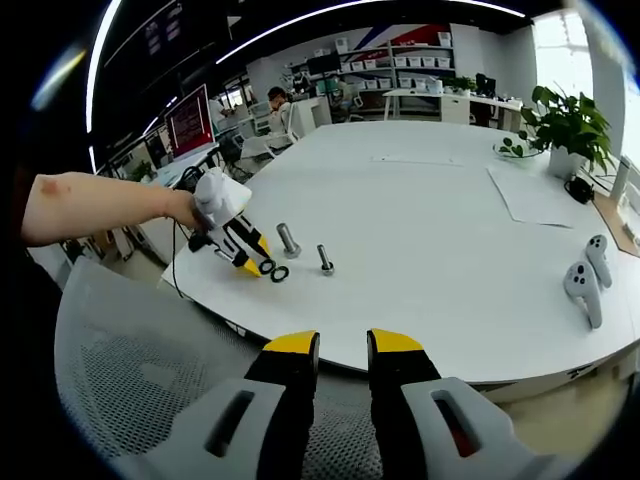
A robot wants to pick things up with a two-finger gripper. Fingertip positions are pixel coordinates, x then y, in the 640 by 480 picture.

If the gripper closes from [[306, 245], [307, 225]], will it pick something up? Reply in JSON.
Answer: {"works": false, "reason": "misses"}

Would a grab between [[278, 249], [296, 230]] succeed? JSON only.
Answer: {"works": true}

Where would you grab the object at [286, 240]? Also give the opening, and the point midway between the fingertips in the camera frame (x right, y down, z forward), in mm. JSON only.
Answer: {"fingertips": [[273, 245], [301, 234]], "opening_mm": 54, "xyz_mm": [-84, 0, 374]}

